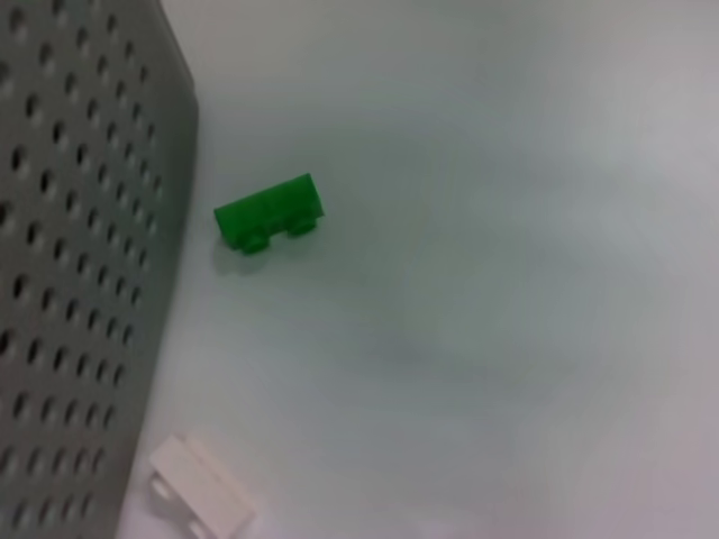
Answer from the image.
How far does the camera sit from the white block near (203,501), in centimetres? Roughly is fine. Its depth is about 19 centimetres.
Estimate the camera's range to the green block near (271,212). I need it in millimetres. 205 millimetres or so.
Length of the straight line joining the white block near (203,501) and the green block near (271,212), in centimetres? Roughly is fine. About 8 centimetres.
